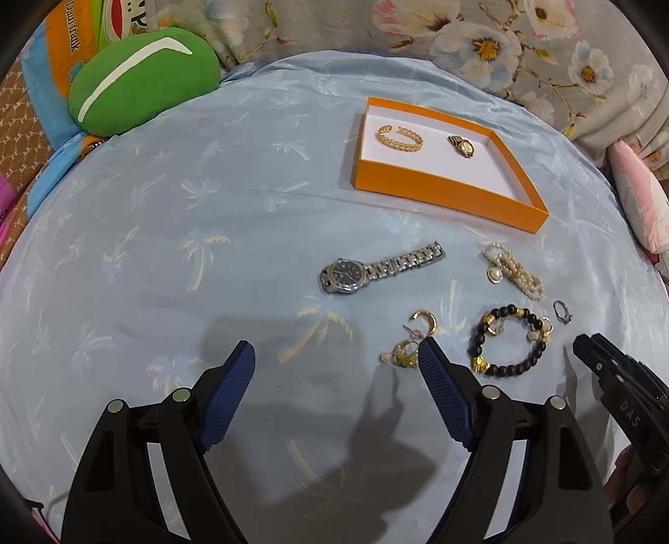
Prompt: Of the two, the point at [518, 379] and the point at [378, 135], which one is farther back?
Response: Ranking the point at [518, 379] and the point at [378, 135] by depth, the farther comes out as the point at [378, 135].

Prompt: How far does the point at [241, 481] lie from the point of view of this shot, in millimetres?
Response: In this image, the depth of the point at [241, 481] is roughly 90 mm.

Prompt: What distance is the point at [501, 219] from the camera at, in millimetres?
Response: In camera coordinates, the point at [501, 219] has a depth of 211 mm.

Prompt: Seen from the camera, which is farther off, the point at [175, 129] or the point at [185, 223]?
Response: Seen from the camera, of the point at [175, 129] and the point at [185, 223] the further one is the point at [175, 129].

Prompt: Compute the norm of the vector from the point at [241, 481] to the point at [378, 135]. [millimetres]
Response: Measured point to point, the point at [241, 481] and the point at [378, 135] are 350 mm apart.

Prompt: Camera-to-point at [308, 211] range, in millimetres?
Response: The distance between the lens and the point at [308, 211] is 197 mm.

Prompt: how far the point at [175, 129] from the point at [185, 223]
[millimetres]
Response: The actual distance between the point at [175, 129] and the point at [185, 223] is close to 243 mm.

